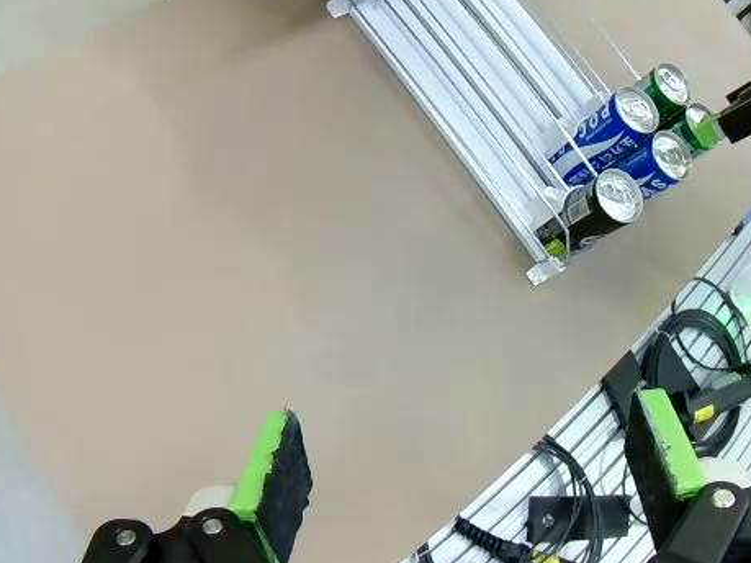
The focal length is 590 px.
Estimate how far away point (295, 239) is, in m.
0.533
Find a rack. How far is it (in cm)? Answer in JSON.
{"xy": [486, 63], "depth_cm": 66.6}
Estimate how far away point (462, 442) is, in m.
0.528
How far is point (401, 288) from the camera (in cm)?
55.4
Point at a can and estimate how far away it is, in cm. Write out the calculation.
Pixel: (599, 207)
Endpoints: (575, 189), (601, 236)
Apparent span = sqrt((601 - 575)^2 + (236 - 189)^2) = 54 px
True span ≈ 5.0 cm
Depth = focal length * true span / apparent span = 590 * 5.0 / 54 = 54.6 cm
